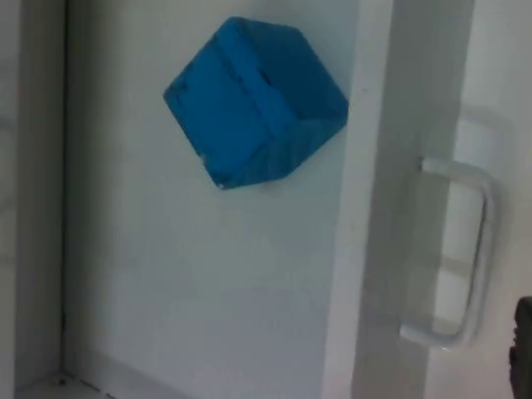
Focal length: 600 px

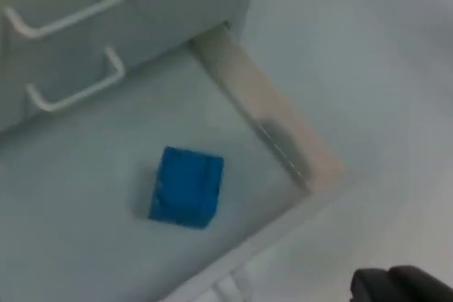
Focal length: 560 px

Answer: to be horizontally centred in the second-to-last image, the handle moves left.
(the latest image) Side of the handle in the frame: left.
